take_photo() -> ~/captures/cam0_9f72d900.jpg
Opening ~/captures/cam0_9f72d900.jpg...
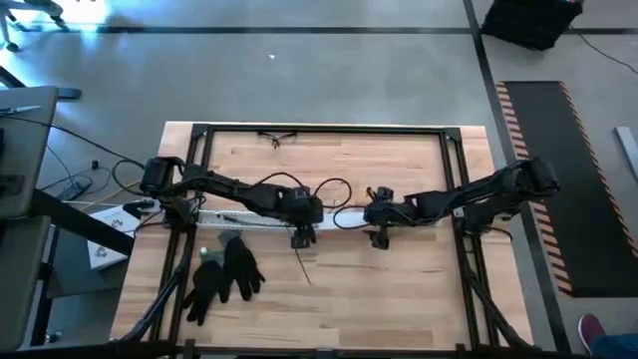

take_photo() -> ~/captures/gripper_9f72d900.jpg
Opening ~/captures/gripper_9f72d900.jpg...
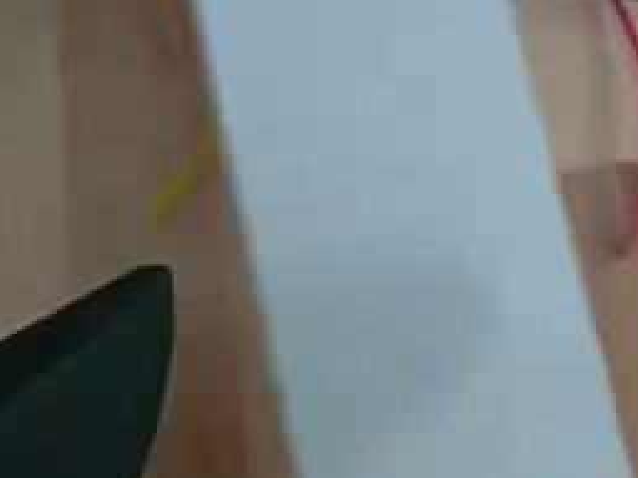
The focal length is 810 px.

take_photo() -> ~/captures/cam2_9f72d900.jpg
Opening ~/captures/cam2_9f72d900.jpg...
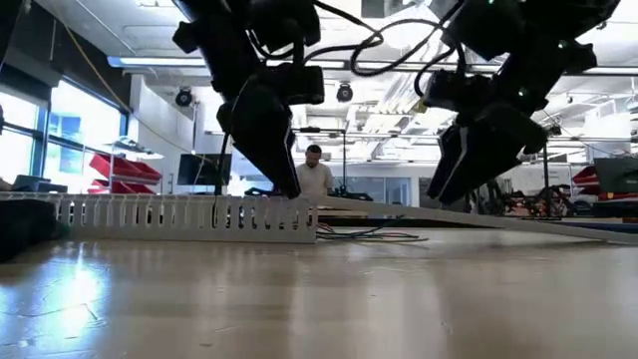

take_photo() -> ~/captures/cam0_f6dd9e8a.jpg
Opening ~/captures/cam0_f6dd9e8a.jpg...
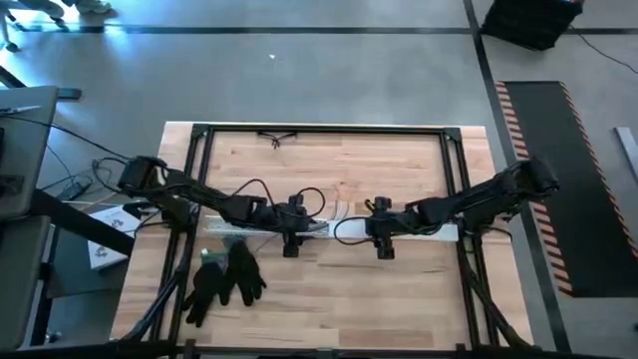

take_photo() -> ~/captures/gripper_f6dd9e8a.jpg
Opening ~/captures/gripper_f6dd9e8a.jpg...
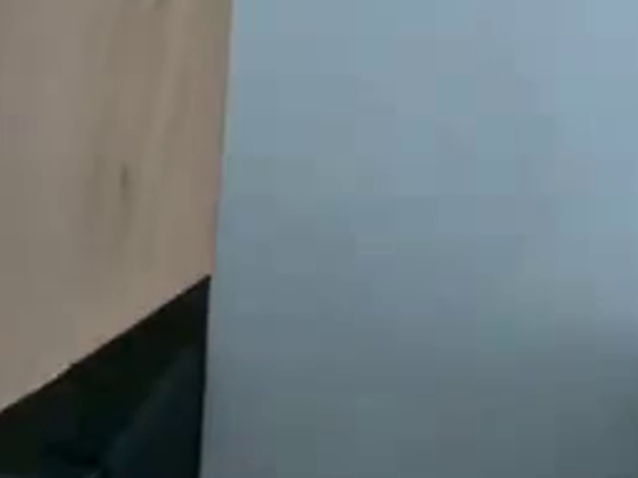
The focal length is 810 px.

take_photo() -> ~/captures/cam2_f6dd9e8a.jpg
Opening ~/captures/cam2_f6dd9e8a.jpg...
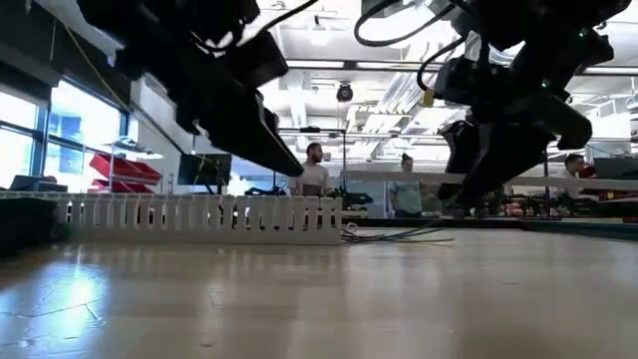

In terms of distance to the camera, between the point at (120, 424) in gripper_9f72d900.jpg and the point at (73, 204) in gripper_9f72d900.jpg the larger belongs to the point at (73, 204) in gripper_9f72d900.jpg.
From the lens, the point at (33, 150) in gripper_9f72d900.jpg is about 15.5 cm away.
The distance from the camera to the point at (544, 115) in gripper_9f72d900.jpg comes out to 16.4 cm.
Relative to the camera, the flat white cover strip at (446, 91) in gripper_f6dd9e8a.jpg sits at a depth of 8.5 cm.
